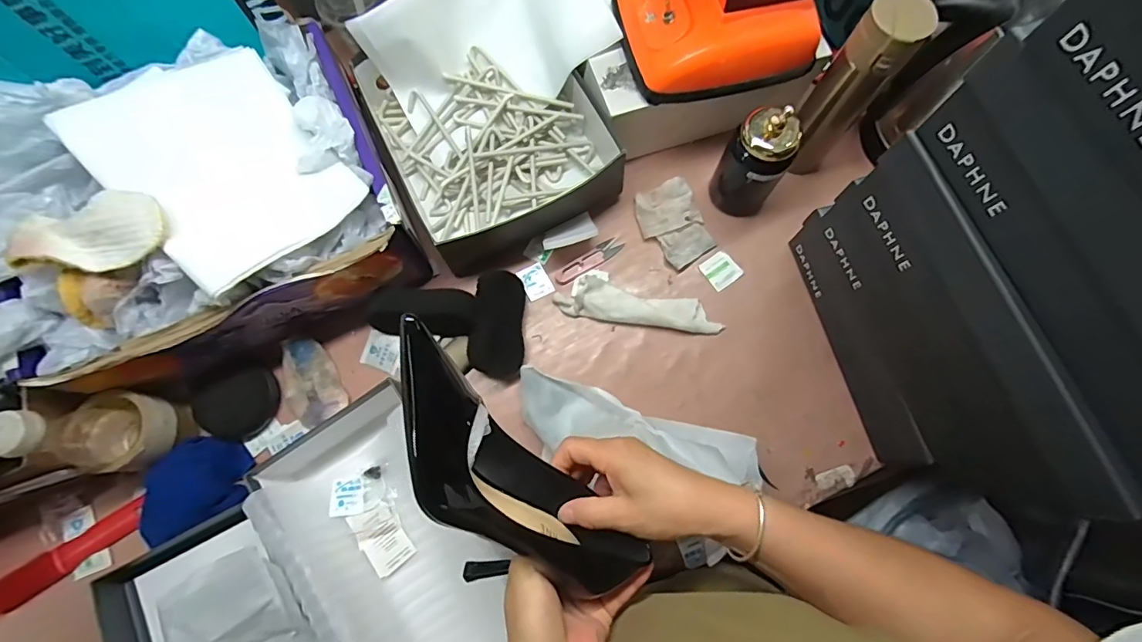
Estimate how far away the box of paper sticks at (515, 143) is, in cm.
67.1
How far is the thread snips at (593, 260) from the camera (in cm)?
66.9
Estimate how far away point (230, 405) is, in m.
0.589
